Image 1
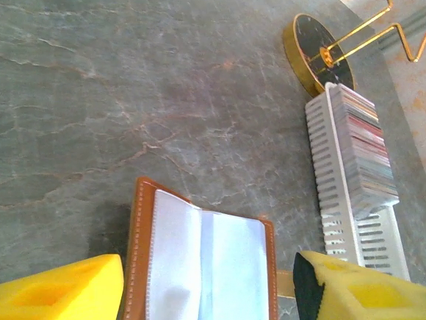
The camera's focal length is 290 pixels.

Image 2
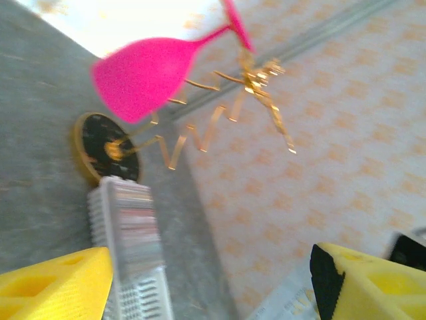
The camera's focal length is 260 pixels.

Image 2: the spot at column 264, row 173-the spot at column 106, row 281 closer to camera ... spot at column 106, row 281
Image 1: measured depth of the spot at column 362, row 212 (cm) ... 35
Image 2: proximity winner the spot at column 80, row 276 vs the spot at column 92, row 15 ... spot at column 80, row 276
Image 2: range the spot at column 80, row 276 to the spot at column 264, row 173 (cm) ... 73
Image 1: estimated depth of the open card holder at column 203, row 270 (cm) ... 21
